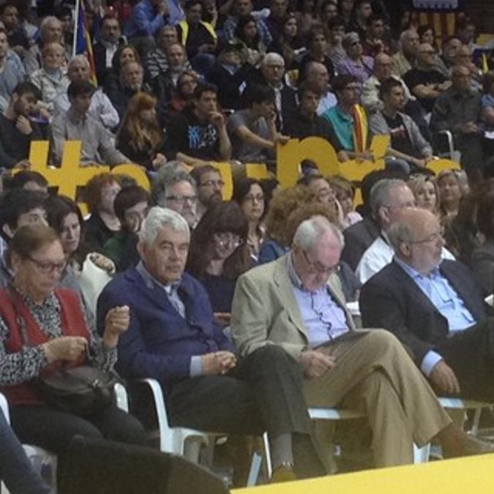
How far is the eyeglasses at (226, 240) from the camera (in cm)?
807.8
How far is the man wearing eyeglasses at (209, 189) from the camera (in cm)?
1074.2
